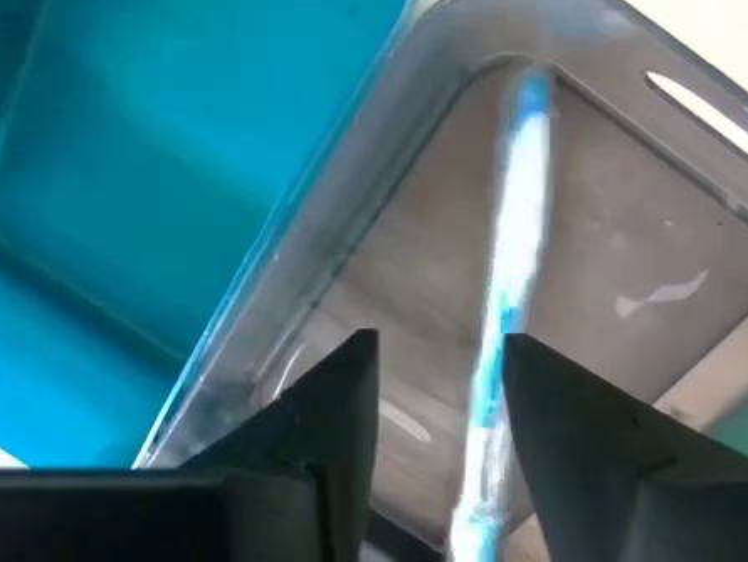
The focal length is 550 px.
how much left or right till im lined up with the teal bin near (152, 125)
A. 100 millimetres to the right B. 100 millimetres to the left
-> B
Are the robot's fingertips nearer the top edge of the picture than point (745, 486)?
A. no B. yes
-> B
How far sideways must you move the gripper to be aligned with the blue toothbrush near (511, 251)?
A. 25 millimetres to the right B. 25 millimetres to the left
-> A
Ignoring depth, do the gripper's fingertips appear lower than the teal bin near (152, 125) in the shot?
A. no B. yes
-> B
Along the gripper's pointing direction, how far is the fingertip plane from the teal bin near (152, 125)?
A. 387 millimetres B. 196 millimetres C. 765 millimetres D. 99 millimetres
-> D
